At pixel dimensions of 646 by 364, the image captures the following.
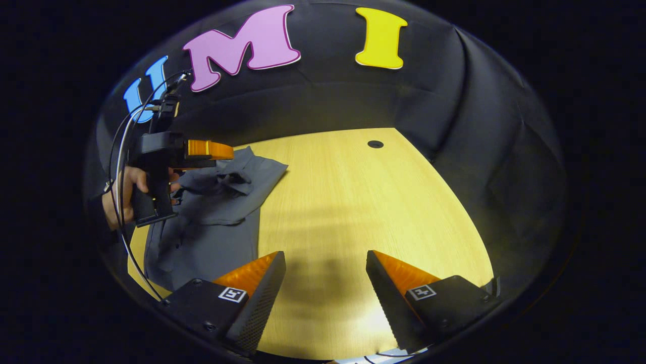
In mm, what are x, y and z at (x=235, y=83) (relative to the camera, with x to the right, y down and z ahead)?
(-265, -349, 334)

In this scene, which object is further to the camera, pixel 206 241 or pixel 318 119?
pixel 318 119

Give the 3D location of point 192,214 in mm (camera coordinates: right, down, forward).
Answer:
(-367, 88, 332)

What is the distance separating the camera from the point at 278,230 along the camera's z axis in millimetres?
306

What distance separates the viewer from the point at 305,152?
0.514 metres

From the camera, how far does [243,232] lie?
0.977 feet

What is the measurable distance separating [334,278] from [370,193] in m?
0.222

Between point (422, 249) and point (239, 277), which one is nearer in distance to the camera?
point (239, 277)

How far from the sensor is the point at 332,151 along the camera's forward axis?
19.77 inches

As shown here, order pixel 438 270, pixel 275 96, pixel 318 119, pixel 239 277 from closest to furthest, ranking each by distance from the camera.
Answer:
pixel 239 277 < pixel 438 270 < pixel 275 96 < pixel 318 119

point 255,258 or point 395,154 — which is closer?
point 255,258

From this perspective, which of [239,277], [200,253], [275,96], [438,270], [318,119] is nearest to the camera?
[239,277]

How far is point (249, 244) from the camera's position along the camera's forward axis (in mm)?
278

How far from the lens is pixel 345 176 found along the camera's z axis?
1.345ft

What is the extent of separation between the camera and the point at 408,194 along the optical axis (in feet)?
1.117

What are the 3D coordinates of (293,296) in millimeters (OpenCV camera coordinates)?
(-50, 206, 206)

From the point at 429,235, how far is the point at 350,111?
1.613ft

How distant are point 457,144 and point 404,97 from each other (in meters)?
0.269

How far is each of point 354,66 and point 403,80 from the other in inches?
6.85

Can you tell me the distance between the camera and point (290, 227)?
0.310 metres

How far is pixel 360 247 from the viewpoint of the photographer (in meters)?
0.265

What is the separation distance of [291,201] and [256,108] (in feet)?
1.224

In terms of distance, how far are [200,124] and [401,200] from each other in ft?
2.357
